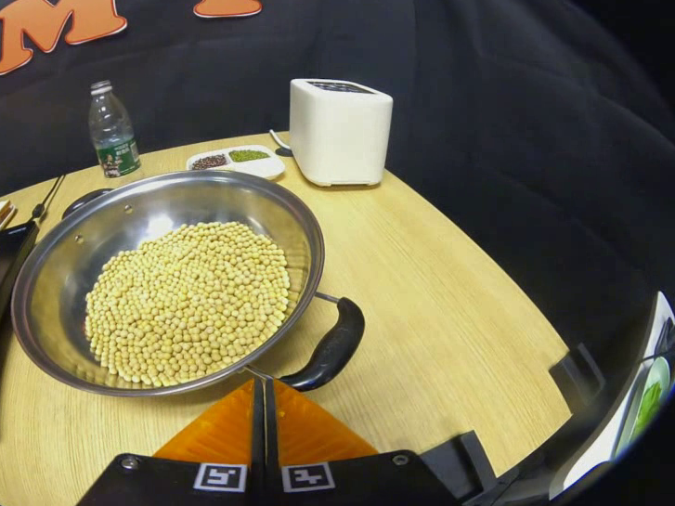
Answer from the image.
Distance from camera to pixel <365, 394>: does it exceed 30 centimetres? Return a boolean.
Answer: False
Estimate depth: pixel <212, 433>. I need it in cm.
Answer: 8.3 centimetres.
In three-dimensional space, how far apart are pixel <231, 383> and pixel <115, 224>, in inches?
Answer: 8.5 inches.
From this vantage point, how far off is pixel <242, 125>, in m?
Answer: 0.675 metres.
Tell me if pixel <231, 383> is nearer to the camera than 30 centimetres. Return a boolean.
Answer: True
